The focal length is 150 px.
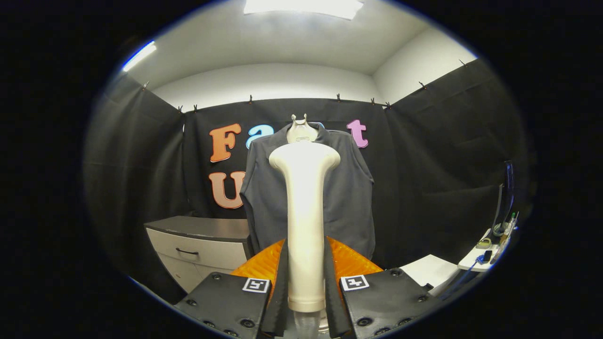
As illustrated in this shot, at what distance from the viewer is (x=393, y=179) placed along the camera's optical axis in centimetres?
122.4

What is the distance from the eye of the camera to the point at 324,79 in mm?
1839

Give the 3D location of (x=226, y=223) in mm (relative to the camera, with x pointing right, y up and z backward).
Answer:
(-364, -258, -619)

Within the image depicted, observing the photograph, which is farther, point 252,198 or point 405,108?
point 405,108

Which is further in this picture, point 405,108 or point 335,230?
point 405,108

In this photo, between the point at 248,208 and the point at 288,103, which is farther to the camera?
the point at 288,103

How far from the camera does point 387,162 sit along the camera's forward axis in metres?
1.242

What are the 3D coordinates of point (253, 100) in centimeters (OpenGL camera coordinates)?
(-47.8, 79.5, -122.0)

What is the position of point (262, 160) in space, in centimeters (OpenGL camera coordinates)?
(-15.3, 6.2, -53.1)

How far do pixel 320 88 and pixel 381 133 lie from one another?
3.811ft

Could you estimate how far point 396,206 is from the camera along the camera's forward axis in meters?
1.179

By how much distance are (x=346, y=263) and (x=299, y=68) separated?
102.03 inches

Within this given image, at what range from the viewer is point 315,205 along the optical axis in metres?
0.140

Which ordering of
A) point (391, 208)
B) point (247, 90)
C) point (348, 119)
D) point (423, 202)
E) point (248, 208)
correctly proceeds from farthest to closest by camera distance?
point (247, 90)
point (348, 119)
point (391, 208)
point (423, 202)
point (248, 208)

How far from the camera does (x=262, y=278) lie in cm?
7.3

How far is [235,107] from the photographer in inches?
46.78

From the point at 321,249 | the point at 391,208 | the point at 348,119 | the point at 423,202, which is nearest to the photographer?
the point at 321,249

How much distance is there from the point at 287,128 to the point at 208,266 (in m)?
0.724

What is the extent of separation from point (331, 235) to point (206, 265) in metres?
0.522

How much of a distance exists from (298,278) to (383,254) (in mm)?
1452

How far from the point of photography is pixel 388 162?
1.244 meters

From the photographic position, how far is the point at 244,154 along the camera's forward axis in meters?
1.149

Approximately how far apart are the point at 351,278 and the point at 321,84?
2343 mm
